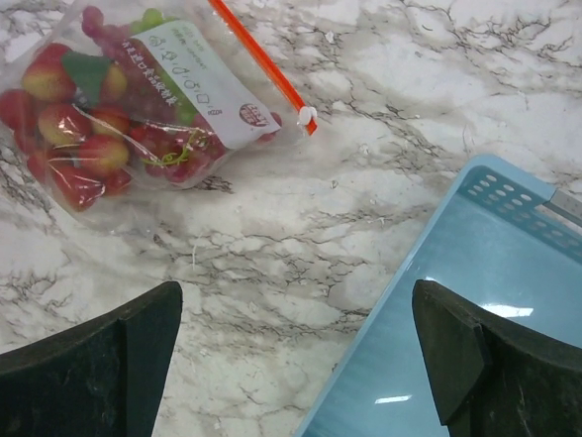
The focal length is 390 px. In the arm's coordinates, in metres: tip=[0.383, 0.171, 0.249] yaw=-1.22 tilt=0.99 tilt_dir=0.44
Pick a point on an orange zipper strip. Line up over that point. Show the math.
Orange zipper strip: at (243, 35)
Spot straight below the gripper: (335, 283)
Gap right in the picture ≈ -0.078 m
Gap up in the picture ≈ 0.229 m
Picture right, in the arm's axes = (cos(yaw), sin(yaw)) = (cos(-1.22), sin(-1.22)) = (0.344, -0.939)
Picture up, in the arm's axes = (-sin(yaw), cos(yaw)) = (0.939, 0.344)
Move = gap right × picture right + gap up × picture up = -0.078 × (0.344, -0.939) + 0.229 × (0.939, 0.344) = (0.188, 0.152) m
Target = tip + move = (0.383, 0.171) + (0.188, 0.152) = (0.571, 0.323) m
Distance to move = √(0.188² + 0.152²) = 0.242 m
Already lined up (within 0.02 m)? 0.242 ≥ 0.02, so no
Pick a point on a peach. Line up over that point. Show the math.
Peach: at (102, 154)
Spot straight below the gripper: (335, 283)
Gap right in the picture ≈ -0.193 m
Gap up in the picture ≈ 0.111 m
Picture right, in the arm's axes = (cos(yaw), sin(yaw)) = (cos(-1.22), sin(-1.22)) = (0.344, -0.939)
Picture up, in the arm's axes = (-sin(yaw), cos(yaw)) = (0.939, 0.344)
Move = gap right × picture right + gap up × picture up = -0.193 × (0.344, -0.939) + 0.111 × (0.939, 0.344) = (0.038, 0.219) m
Target = tip + move = (0.383, 0.171) + (0.038, 0.219) = (0.421, 0.390) m
Distance to move = √(0.038² + 0.219²) = 0.222 m
Already lined up (within 0.02 m)? 0.222 ≥ 0.02, so no
